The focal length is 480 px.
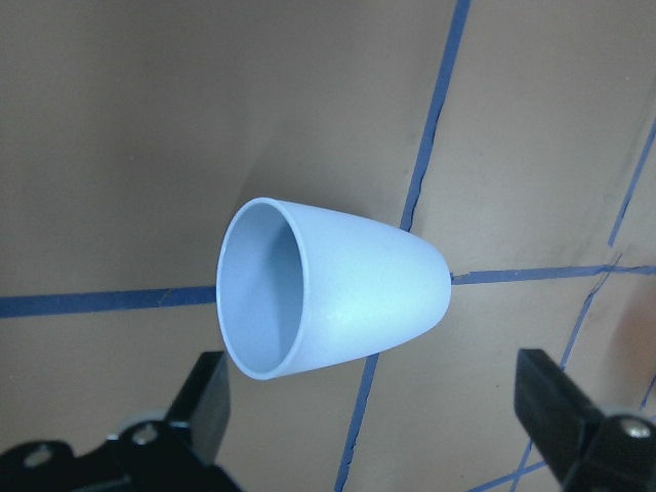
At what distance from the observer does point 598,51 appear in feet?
1.082

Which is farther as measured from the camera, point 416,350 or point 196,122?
point 416,350

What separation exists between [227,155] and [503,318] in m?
0.270

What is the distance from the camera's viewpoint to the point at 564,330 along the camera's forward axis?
1.470ft

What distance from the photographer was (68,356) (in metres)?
0.224

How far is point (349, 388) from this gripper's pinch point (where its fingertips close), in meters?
0.180

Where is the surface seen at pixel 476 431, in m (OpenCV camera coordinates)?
(0.127, 0.170, 0.436)

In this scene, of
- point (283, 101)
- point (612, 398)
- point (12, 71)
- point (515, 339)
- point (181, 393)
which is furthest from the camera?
point (612, 398)

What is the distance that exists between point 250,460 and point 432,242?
18.4 cm

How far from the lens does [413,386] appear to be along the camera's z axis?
36.5cm

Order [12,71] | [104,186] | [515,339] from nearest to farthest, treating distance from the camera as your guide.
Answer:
[12,71] < [104,186] < [515,339]

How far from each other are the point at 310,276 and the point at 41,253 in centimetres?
11.7

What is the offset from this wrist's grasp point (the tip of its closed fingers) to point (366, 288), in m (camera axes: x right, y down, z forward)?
(0.001, -0.020, 0.043)

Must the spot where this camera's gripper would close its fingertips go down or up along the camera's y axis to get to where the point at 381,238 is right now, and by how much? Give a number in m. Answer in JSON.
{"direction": "up", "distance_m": 0.042}

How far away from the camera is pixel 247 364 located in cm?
21.2

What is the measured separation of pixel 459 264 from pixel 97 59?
25.2cm

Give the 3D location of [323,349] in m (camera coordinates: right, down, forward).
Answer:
(-0.005, 0.043, 0.198)

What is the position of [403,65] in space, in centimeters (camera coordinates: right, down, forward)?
(3.6, -9.6, 25.7)

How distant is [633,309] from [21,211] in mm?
546

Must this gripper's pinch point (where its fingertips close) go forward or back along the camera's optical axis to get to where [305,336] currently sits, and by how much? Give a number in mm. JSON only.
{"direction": "forward", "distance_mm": 27}

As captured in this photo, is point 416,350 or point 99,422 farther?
point 416,350

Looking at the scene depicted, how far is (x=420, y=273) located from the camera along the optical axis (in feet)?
0.768

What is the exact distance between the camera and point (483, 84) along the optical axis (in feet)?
0.950

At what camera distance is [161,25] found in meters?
0.194

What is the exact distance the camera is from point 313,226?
0.640ft

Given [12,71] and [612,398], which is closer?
[12,71]

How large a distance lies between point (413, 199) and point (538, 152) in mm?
110
